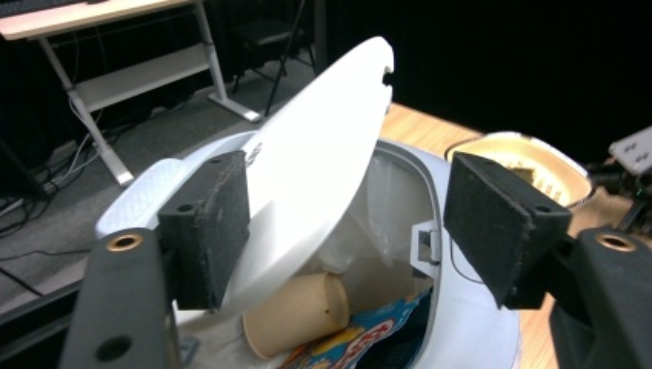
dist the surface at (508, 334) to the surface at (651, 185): 17.6 inches
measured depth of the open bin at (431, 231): 7.1 inches
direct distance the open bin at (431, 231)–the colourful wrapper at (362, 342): 4.3 inches
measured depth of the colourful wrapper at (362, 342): 9.3 inches
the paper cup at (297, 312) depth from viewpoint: 11.1 inches
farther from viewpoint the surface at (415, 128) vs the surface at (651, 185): The surface at (415, 128)
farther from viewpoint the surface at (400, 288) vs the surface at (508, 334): The surface at (400, 288)
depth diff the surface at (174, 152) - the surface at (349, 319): 60.0 inches
